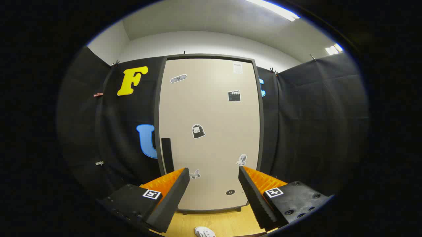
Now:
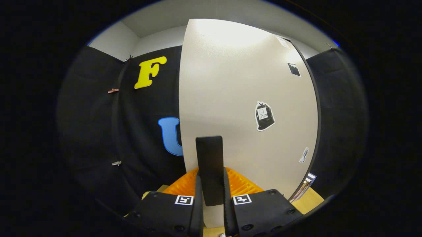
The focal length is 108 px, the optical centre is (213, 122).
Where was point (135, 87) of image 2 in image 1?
[118, 93]
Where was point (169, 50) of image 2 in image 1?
[152, 60]
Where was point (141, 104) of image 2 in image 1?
[122, 111]
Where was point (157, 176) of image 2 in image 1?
[135, 176]
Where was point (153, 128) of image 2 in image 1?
[131, 133]
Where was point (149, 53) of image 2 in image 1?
[134, 60]
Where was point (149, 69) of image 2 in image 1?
[132, 78]
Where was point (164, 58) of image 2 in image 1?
[146, 68]
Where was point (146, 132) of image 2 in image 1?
[126, 136]
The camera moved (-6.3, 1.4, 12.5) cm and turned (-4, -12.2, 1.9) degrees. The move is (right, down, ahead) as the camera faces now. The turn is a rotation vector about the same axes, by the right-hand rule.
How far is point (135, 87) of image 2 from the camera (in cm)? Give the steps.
In image 1: (118, 93)
Lens distortion: too large to triangulate
Depth ≈ 62.5 cm
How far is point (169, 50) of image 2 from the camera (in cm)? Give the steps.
In image 1: (152, 60)
Lens distortion: too large to triangulate
Depth ≈ 64.0 cm
